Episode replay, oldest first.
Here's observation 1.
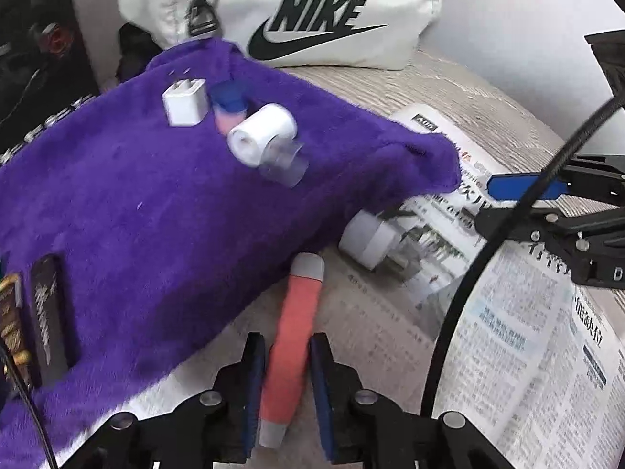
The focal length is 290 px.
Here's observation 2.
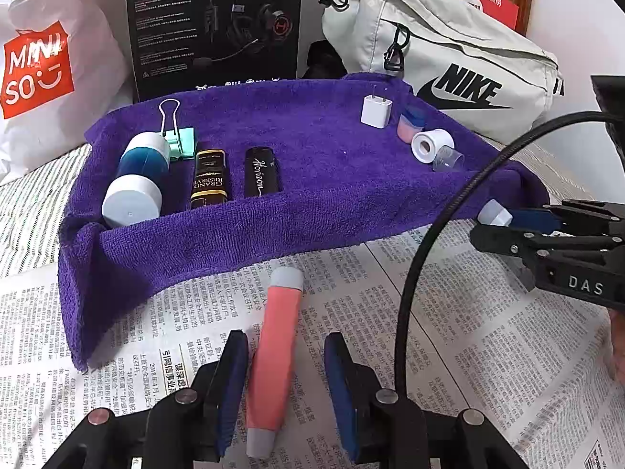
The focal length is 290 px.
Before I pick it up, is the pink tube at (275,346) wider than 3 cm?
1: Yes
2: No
2

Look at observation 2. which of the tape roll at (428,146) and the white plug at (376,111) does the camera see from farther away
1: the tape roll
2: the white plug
2

